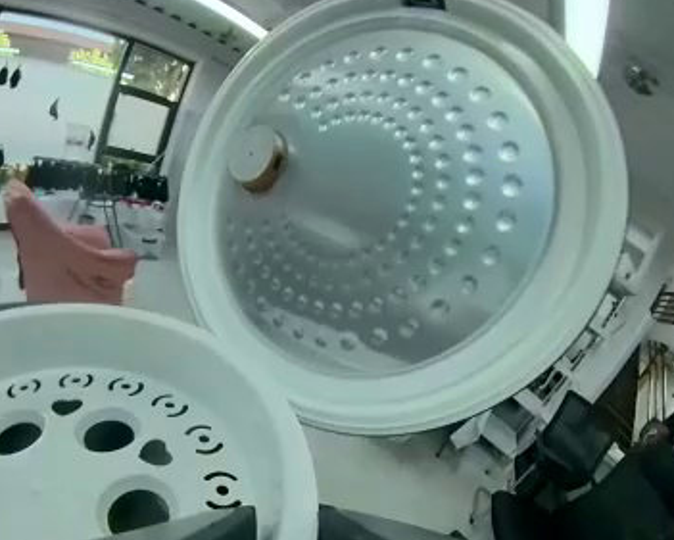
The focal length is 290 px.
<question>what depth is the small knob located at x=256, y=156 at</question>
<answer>Approx. 18.7 centimeters.</answer>
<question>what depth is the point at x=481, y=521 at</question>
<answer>Approx. 130.3 centimeters.</answer>
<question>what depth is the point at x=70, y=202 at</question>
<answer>Approx. 249.8 centimeters.</answer>
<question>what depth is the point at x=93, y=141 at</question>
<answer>Approx. 298.6 centimeters.</answer>
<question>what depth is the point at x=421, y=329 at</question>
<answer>Approx. 13.8 centimeters.</answer>
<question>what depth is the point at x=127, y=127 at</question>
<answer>Approx. 329.4 centimeters.</answer>
